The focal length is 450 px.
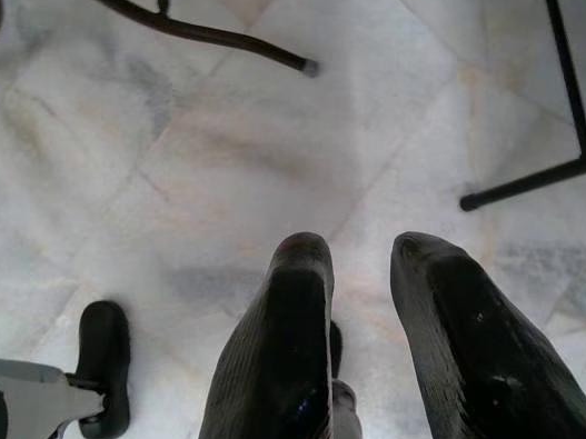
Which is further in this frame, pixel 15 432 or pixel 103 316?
pixel 103 316

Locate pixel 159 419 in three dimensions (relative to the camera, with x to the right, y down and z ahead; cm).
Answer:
(-19.4, 29.2, 66.2)

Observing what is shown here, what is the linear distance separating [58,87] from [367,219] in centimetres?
56.6

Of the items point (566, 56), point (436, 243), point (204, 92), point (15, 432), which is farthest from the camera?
point (204, 92)

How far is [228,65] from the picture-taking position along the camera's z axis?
746 mm

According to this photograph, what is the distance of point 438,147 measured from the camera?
2.270 feet

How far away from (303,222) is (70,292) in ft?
1.233

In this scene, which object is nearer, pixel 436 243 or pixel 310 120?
pixel 436 243

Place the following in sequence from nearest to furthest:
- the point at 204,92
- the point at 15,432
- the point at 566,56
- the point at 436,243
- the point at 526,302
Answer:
the point at 436,243 < the point at 15,432 < the point at 566,56 < the point at 526,302 < the point at 204,92

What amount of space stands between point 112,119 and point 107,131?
0.022m

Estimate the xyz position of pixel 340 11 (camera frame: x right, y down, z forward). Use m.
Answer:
(0.080, -0.349, 0.747)

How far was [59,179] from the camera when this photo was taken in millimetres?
745

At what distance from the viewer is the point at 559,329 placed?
63.9 centimetres

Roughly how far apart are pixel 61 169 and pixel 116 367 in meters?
0.334

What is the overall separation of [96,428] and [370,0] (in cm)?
77.6

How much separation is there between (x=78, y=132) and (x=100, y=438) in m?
0.472

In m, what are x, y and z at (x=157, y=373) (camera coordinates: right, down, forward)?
(-0.200, 0.230, 0.673)

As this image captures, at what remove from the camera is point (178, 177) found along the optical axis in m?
0.722

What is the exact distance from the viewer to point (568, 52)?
506 mm

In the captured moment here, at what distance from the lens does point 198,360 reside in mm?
669

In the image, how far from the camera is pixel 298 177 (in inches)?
27.64

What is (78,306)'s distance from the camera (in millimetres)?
704

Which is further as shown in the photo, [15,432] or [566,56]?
[566,56]
